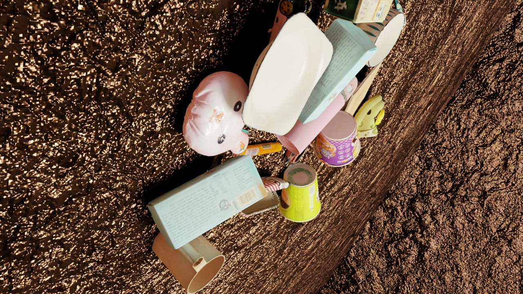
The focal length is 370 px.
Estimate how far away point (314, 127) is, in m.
0.733
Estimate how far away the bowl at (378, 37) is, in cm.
75.7
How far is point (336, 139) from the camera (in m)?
0.812
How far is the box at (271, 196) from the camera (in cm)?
80.3
